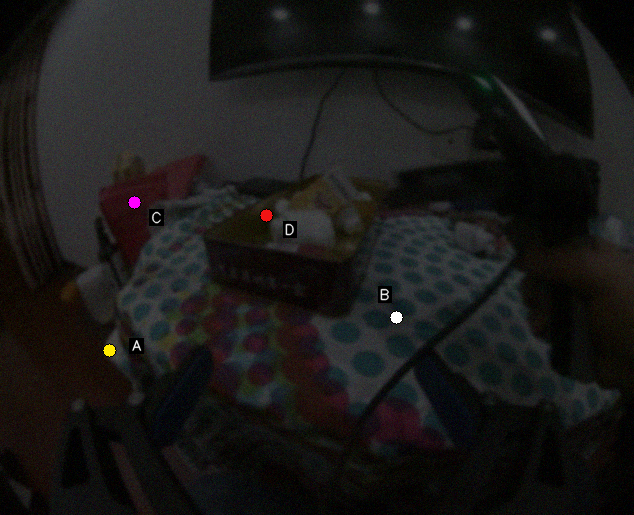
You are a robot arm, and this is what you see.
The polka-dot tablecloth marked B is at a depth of 20.9 centimeters.
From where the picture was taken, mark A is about 31.9 centimeters away.
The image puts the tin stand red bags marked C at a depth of 38.5 centimeters.
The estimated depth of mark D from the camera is 33.7 centimeters.
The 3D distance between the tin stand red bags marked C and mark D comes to 31.0 centimeters.
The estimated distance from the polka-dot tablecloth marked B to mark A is 47.9 centimeters.
